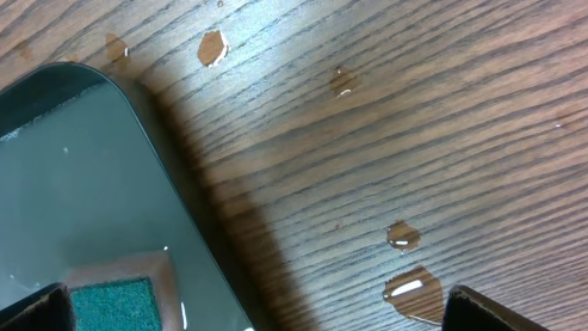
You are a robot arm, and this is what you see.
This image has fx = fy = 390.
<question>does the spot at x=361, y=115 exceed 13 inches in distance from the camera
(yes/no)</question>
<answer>No</answer>
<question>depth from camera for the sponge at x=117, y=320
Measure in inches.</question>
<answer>Along the camera's viewing axis, the sponge at x=117, y=320 is 7.0 inches out.</answer>
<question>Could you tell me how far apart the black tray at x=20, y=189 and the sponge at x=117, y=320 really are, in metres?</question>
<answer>The distance of the black tray at x=20, y=189 from the sponge at x=117, y=320 is about 0.081 metres.</answer>
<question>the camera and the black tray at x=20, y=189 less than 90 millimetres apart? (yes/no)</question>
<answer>No</answer>
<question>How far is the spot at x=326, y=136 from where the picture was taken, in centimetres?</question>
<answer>Along the camera's viewing axis, the spot at x=326, y=136 is 17.7 centimetres out.</answer>
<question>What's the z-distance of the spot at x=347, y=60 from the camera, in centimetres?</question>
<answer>The camera sees the spot at x=347, y=60 at a depth of 16.8 centimetres.</answer>
